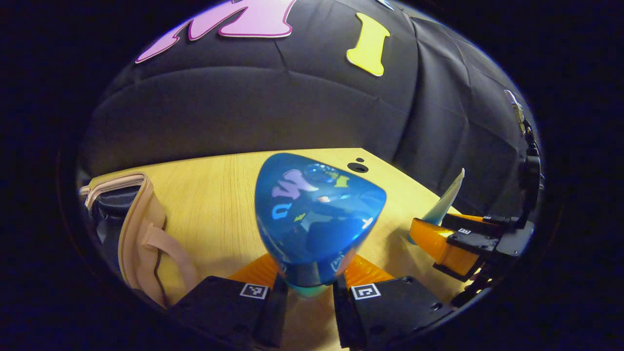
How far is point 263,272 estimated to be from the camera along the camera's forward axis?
88mm

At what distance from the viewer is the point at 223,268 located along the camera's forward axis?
4.60 inches

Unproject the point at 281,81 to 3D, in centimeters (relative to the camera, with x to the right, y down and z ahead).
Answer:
(-5.8, -21.2, 24.2)

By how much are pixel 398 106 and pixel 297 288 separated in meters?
0.564

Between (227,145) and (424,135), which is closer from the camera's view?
(227,145)

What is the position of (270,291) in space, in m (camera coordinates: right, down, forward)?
(-0.024, 0.074, 0.065)

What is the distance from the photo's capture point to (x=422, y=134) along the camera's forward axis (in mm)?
459

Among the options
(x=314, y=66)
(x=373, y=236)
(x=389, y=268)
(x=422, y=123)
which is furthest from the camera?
(x=422, y=123)

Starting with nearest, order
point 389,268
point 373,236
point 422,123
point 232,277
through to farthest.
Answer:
point 232,277
point 389,268
point 373,236
point 422,123

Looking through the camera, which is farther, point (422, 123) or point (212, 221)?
point (422, 123)

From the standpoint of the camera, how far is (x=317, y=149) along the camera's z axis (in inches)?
15.31

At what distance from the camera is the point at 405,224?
208 millimetres

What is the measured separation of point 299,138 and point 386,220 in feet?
0.878

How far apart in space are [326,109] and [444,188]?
0.571 metres

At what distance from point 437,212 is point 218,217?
26.7 centimetres

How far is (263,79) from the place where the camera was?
0.225 meters

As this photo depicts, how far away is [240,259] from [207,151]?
10.20 inches

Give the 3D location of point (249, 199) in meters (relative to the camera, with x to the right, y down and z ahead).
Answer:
(-0.091, 0.035, 0.216)

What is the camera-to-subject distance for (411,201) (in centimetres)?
26.3

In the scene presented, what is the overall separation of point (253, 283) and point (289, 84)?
0.338 meters

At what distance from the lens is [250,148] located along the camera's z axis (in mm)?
315

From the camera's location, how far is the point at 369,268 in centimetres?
9.0
